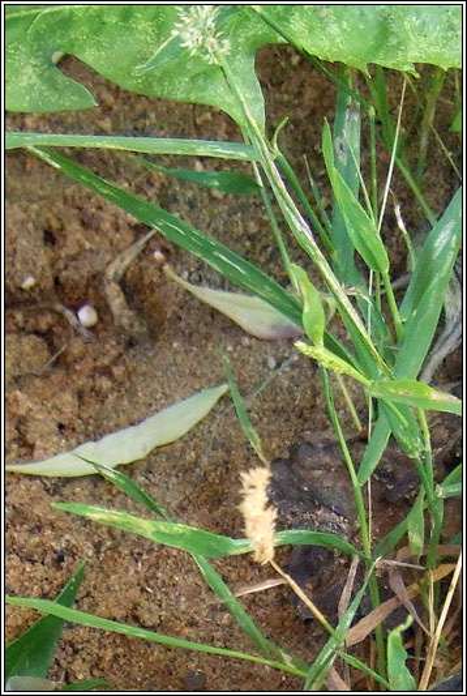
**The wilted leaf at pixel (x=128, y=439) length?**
2.5 inches.

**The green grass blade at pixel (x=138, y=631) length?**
2.8 inches.

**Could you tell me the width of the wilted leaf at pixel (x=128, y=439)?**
0.3 inches.

